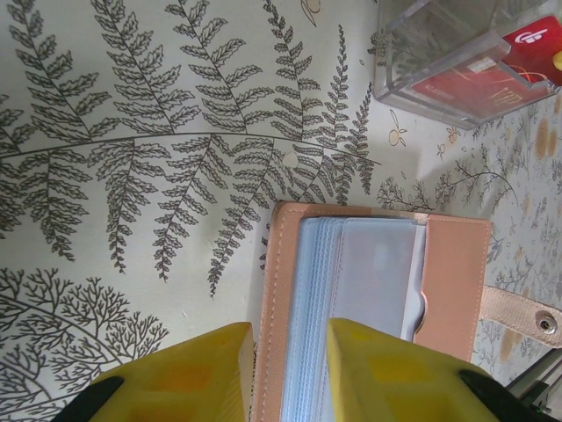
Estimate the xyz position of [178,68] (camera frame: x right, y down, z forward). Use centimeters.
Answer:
(-3.0, -4.0, 9.6)

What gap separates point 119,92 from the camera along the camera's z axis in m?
0.087

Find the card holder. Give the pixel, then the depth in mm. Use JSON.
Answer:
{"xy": [453, 281], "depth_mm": 193}

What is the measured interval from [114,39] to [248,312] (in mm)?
93

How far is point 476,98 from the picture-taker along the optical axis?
0.176 m

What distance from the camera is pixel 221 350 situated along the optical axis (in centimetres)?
7.4

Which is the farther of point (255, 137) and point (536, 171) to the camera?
point (536, 171)

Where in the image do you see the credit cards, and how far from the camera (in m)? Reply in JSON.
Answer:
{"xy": [504, 70], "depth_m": 0.149}

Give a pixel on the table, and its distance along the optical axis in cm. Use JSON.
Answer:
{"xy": [133, 175], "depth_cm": 9.1}

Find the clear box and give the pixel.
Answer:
(413,44)

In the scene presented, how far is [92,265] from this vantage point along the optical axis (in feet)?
0.288

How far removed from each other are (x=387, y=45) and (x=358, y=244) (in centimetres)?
9.3

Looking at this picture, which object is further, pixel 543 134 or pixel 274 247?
pixel 543 134

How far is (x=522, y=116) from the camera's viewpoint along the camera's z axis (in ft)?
0.941

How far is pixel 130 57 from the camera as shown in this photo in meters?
0.087

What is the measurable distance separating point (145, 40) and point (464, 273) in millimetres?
196

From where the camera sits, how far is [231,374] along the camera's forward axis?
0.066 metres

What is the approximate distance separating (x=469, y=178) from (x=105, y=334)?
0.231 meters

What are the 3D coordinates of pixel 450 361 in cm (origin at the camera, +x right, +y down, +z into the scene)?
(3.2, 2.9, 6.6)

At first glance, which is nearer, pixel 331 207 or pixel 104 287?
pixel 104 287

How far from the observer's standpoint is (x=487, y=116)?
20.7cm
